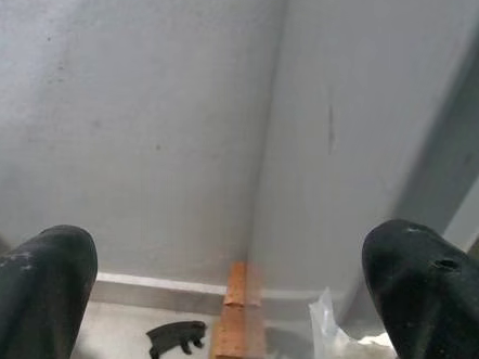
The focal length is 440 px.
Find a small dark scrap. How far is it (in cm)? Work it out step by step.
Pixel: (171, 335)
Endpoints: (149, 353), (205, 324)
Apparent size = sqrt((205 - 149)^2 + (353 - 324)^2) = 63 px
Actual size: about 12.8 cm
Depth = focal length * actual size / apparent size = 440 * 12.8 / 63 = 89.4 cm
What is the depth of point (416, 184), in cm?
12.7
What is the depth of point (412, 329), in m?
0.081
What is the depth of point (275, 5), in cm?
51.5
